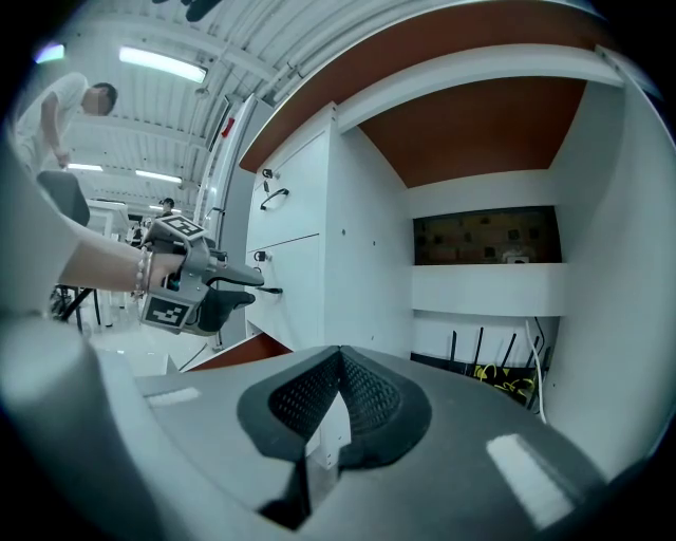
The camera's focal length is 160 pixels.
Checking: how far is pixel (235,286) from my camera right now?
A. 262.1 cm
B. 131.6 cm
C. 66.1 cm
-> C.
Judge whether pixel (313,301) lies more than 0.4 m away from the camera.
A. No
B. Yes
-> A.
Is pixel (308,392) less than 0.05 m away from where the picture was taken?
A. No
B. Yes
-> A.
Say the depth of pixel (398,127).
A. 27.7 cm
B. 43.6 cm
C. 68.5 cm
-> A.
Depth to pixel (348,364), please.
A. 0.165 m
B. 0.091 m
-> B.
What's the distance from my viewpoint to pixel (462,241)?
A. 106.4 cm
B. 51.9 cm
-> B.
